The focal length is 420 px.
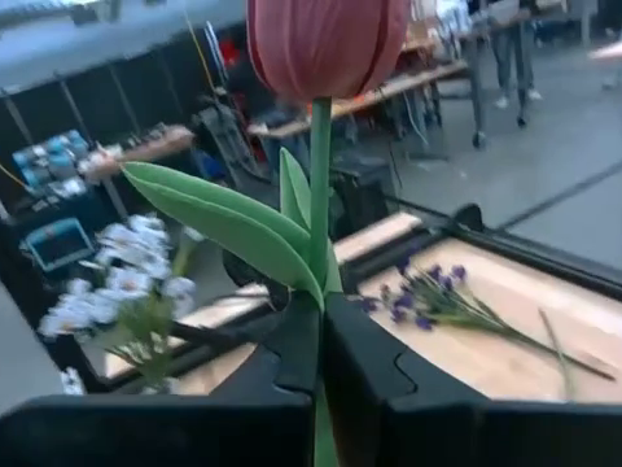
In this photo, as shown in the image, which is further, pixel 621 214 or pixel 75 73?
pixel 75 73

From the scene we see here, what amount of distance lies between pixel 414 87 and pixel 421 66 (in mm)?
327

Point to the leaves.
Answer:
(244, 226)

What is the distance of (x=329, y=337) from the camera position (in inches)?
3.46

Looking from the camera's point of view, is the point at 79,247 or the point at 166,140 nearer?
the point at 79,247

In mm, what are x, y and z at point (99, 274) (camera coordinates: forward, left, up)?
(377, 198, -38)

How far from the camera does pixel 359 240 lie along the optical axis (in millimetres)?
934

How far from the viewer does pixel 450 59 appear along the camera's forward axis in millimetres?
3496

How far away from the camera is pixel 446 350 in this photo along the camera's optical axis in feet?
1.968

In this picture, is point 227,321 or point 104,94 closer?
point 227,321

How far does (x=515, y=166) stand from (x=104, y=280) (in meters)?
3.252

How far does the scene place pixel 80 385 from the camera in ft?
1.984

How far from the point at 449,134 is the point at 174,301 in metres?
4.199

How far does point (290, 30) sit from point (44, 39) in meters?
5.057

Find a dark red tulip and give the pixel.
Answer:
(327, 46)

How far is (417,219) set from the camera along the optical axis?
0.942m

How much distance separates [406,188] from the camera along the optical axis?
332.5 centimetres

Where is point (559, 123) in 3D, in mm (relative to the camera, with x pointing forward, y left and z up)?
(3611, -2053, 909)

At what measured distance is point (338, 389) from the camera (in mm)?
85
